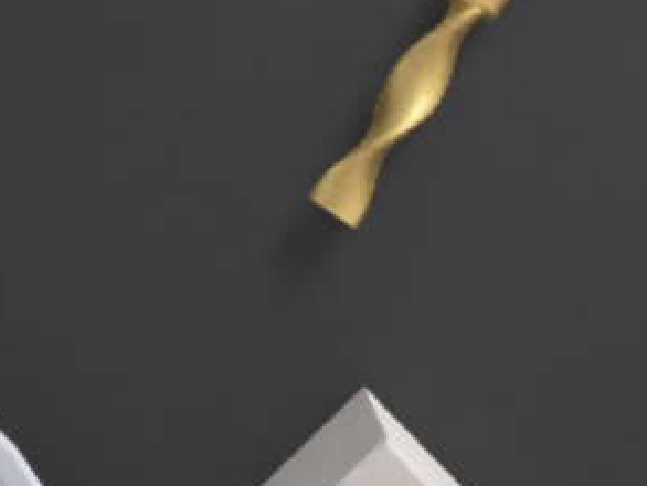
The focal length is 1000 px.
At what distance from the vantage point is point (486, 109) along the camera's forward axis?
212 mm

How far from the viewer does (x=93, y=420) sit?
21.2cm

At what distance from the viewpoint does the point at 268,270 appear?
212mm

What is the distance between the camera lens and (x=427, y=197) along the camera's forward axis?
213mm

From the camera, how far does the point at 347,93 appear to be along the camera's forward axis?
210 millimetres

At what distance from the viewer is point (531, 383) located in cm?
21.7

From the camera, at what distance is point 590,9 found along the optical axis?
212mm
